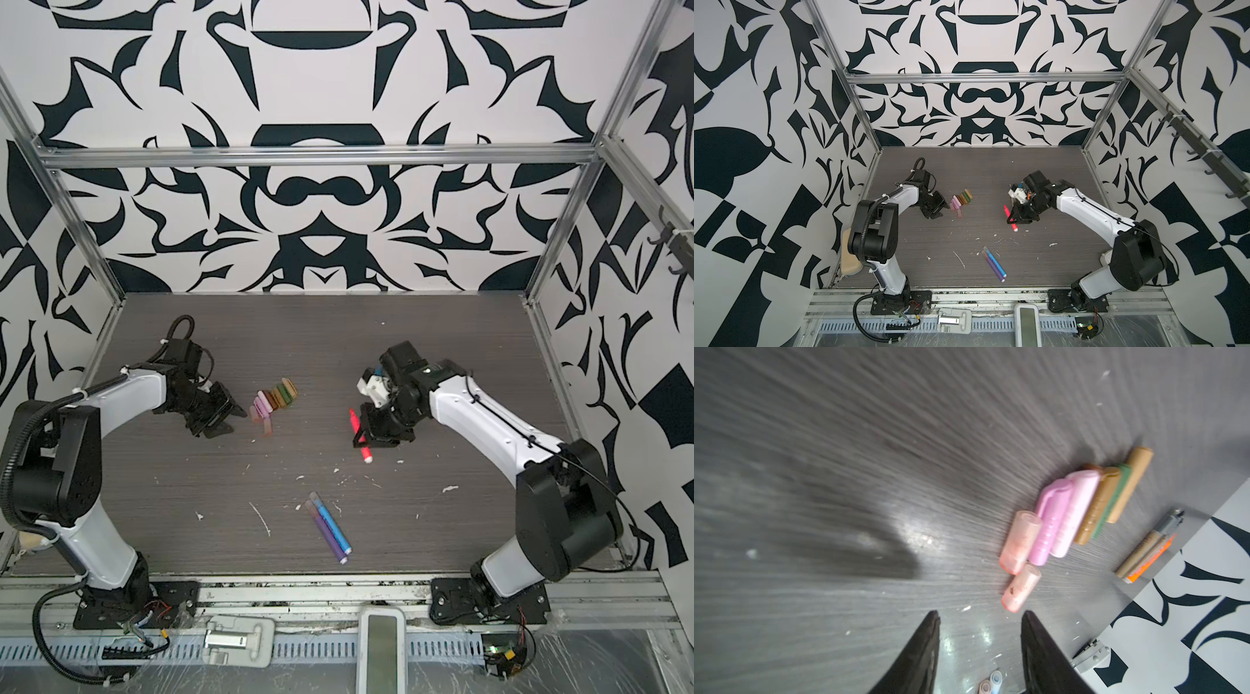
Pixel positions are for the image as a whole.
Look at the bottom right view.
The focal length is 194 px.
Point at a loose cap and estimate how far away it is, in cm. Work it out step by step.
Location: (1021, 587)
Endpoints: (1006, 608), (1036, 566)
Size in the image = √((1036 - 1006)² + (608 - 566)²) = 52 px
True size ≈ 3.9 cm
Depth = focal length × true size / size in the image = 194 × 3.9 / 52 = 14.6 cm
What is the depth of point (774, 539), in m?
0.063
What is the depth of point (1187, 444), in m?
0.190
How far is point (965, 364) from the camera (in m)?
0.064
